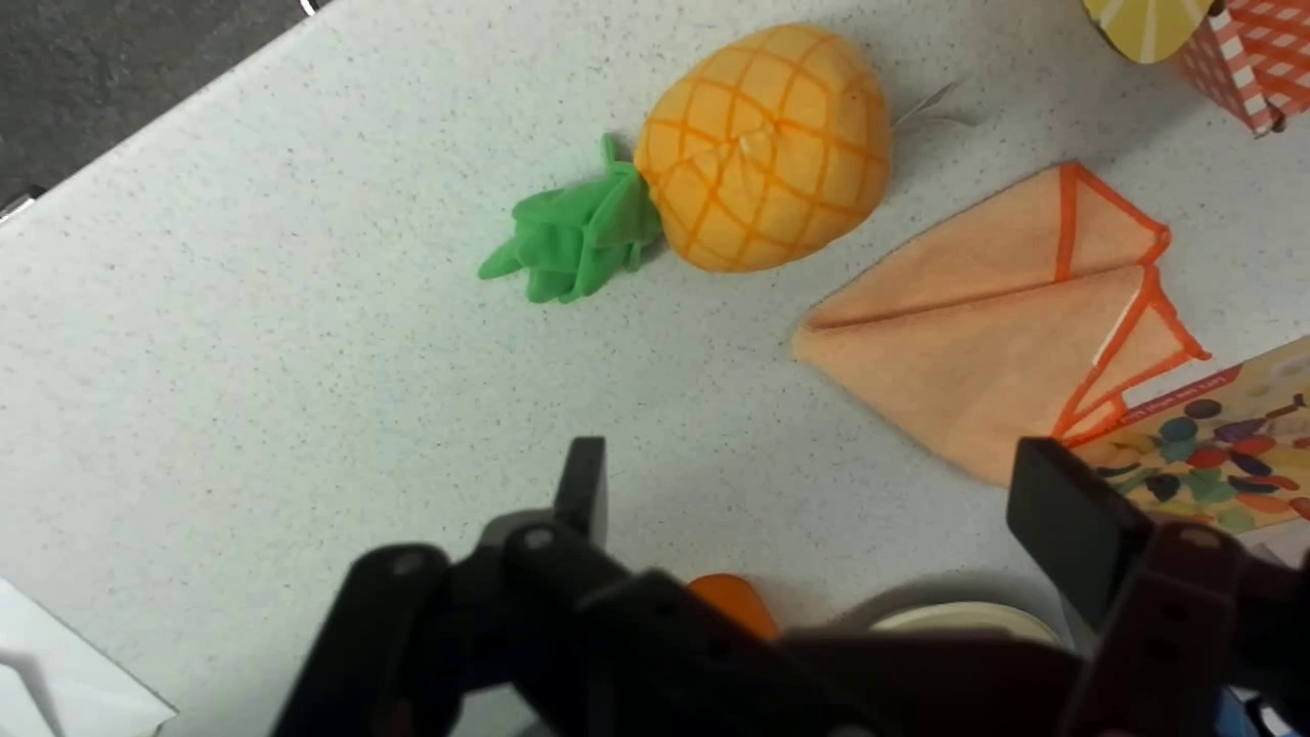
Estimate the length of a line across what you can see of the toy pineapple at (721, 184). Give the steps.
Physical span: about 16.4 cm
Edges: (560, 301), (875, 74)
Span in pixels = sqrt((875 - 560)^2 + (301 - 74)^2) = 388 px
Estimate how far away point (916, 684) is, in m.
0.088
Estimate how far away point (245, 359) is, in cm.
35.8
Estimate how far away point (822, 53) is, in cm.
26.5
